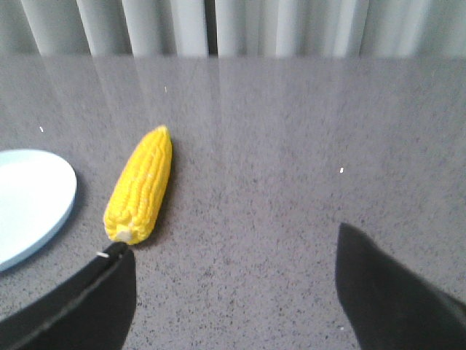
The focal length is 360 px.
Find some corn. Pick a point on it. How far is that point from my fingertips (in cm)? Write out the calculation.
Where the fingertips would meet: pixel (239, 265), depth ≈ 11.7 cm
Corn: pixel (132, 211), depth ≈ 33.3 cm
Forward = object depth − fingertip depth = 33.3 − 11.7 = 21.6 cm
Right of the fingertips ≈ -9.4 cm
Down from the fingertips ≈ 1.0 cm
Total distance = √(forward² + right² + down²) = √(21.6² + (-9.4)² + 1.0²) = 23.6 cm
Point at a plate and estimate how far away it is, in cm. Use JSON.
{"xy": [38, 180], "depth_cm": 43.1}
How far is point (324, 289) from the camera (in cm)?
31.7
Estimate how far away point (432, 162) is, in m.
0.439
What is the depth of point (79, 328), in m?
0.078
